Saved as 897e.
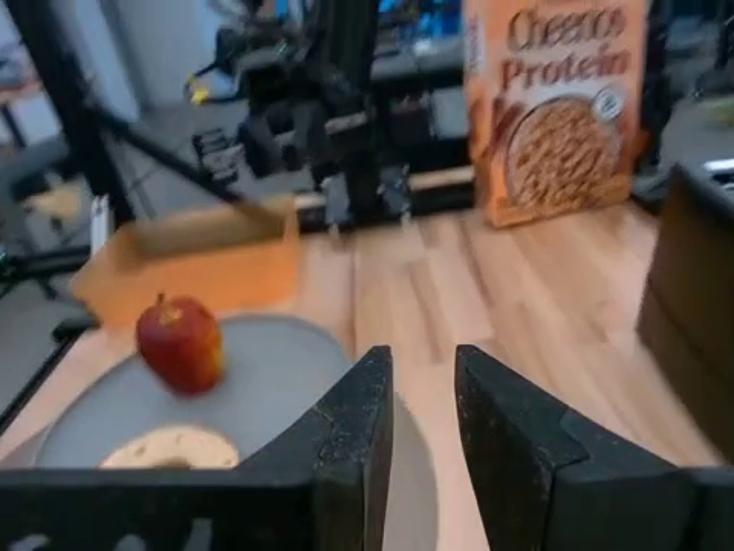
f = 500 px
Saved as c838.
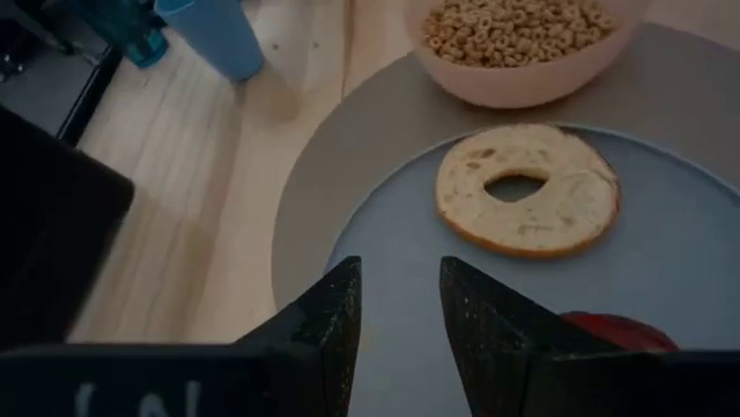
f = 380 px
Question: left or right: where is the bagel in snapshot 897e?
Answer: left

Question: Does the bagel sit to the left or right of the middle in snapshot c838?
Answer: right

